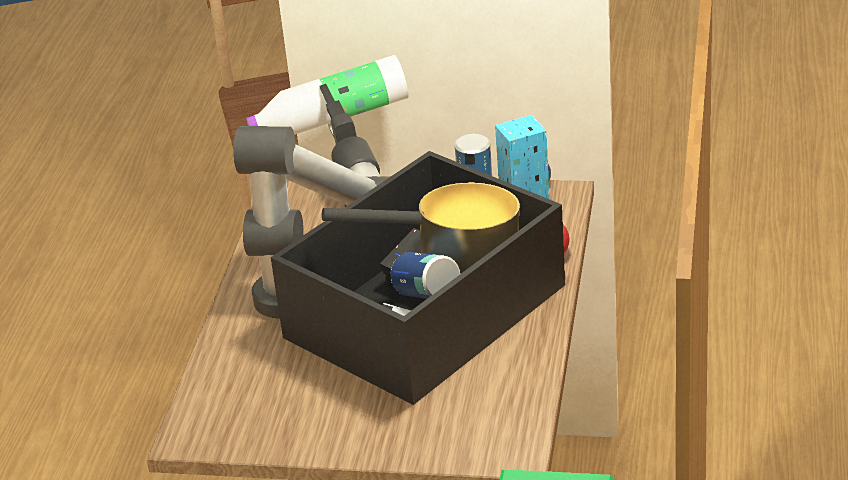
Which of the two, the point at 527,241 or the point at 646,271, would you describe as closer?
the point at 527,241

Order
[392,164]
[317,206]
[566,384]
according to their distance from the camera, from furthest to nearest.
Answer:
[566,384], [392,164], [317,206]

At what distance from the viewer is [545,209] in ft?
10.306

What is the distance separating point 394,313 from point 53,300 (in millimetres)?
2115

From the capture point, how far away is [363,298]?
2948 millimetres

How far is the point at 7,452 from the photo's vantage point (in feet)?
14.197

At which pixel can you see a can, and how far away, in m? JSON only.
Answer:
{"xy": [422, 273], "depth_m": 3.005}

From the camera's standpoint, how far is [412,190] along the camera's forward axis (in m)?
3.279

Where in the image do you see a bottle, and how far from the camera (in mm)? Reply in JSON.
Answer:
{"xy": [343, 88], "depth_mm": 3535}

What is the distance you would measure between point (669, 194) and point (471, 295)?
2.085 m

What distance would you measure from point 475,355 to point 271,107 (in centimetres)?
74.3

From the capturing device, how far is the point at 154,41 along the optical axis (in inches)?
233.92

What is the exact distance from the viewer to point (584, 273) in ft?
12.971

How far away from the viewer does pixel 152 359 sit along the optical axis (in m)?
4.576

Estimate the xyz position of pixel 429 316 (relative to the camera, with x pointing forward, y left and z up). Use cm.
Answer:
(293.6, -0.9, -12.2)

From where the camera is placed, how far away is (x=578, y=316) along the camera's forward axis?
402.3cm

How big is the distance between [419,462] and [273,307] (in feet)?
1.528

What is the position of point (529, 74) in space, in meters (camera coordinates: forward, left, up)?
(3.691, -0.211, 0.331)

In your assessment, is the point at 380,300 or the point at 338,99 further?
the point at 338,99
